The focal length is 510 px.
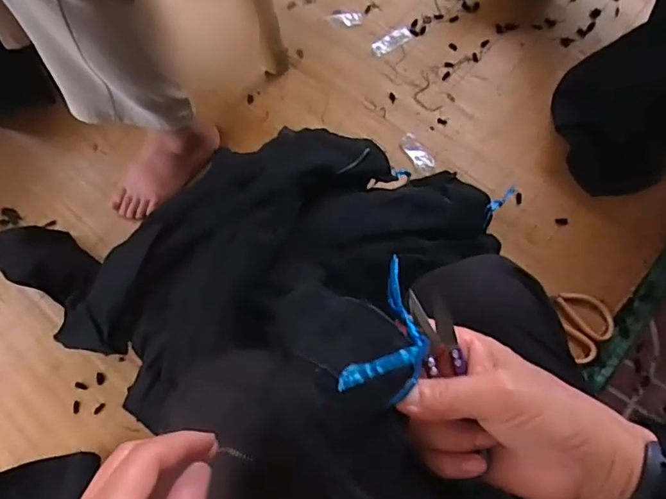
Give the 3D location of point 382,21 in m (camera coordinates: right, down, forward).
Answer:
(0.098, -0.457, 1.024)

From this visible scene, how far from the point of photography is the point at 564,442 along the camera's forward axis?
0.803 ft

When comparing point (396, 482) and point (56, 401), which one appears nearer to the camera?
point (396, 482)

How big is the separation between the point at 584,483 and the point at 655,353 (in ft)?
2.135

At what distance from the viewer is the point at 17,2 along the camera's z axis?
2.137 feet

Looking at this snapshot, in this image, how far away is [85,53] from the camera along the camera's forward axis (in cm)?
70.8

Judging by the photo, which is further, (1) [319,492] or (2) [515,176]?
(2) [515,176]

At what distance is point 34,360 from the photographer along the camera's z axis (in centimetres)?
84.1

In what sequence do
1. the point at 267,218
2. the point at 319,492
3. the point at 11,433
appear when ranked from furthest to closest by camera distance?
1. the point at 11,433
2. the point at 267,218
3. the point at 319,492

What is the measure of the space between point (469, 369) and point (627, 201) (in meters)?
0.717

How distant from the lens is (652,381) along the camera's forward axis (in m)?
0.778

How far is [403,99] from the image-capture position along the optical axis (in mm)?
967

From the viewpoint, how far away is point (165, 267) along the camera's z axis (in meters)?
0.696

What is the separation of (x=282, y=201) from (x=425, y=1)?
1.992 ft

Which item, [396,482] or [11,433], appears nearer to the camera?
[396,482]

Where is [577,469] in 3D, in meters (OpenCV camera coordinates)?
(0.120, 0.108, 0.251)

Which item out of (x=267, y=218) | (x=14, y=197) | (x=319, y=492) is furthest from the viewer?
(x=14, y=197)

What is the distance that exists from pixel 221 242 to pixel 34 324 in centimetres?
41.7

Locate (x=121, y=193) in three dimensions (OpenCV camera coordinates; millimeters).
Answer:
(-374, -99, 904)

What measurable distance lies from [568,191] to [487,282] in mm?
553

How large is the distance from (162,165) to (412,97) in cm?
47.5

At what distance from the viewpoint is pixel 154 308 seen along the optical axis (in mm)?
705

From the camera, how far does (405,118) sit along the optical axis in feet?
3.122
